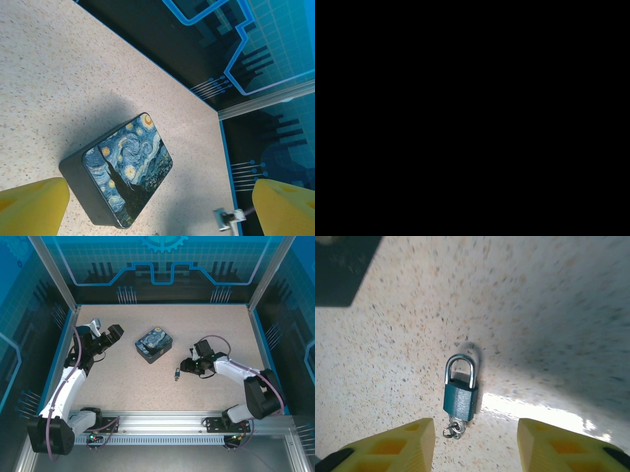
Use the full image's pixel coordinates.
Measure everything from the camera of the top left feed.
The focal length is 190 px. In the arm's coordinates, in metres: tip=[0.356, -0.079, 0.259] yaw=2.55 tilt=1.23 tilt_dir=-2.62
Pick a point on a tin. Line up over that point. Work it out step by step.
Tin: at (128, 172)
Spot straight below the gripper: (2, 211)
Error right in the image ≈ 0.127 m
Error up in the image ≈ 0.062 m
Image right, in the arm's axes = (cos(yaw), sin(yaw)) = (cos(2.55), sin(2.55)) = (-0.830, 0.558)
Image up, in the arm's axes = (-sin(yaw), cos(yaw)) = (-0.558, -0.830)
Move = error right * image right + error up * image up = 0.127 * (-0.830, 0.558) + 0.062 * (-0.558, -0.830) = (-0.140, 0.019) m
Target = tip + move = (0.356, -0.079) + (-0.140, 0.019) = (0.216, -0.060) m
Length of the move = sqrt((-0.140)^2 + 0.019^2) = 0.141 m
Lined up before moving (within 0.02 m)? 0.141 >= 0.02, so no
